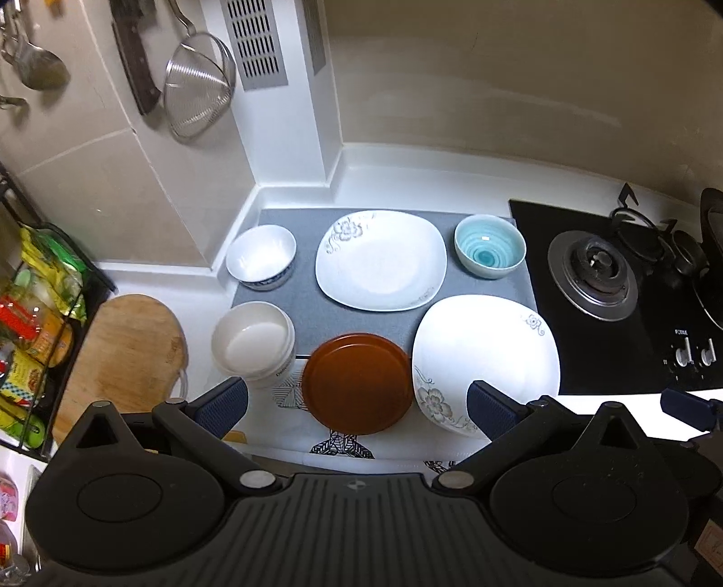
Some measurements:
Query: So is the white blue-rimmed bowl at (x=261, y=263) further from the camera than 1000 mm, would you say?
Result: No
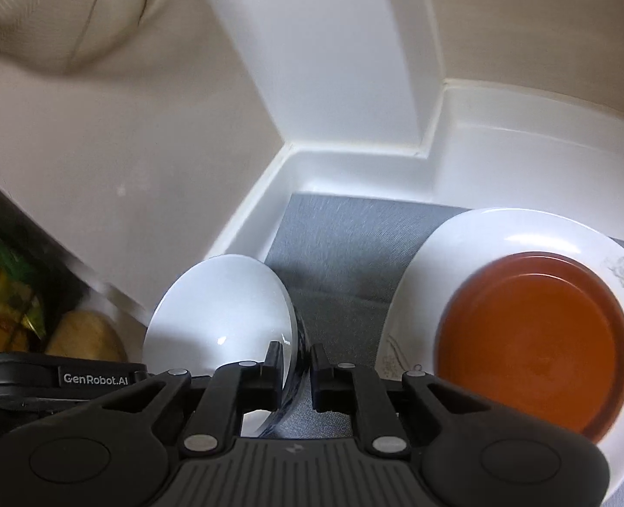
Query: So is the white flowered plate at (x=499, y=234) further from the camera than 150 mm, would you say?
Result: Yes
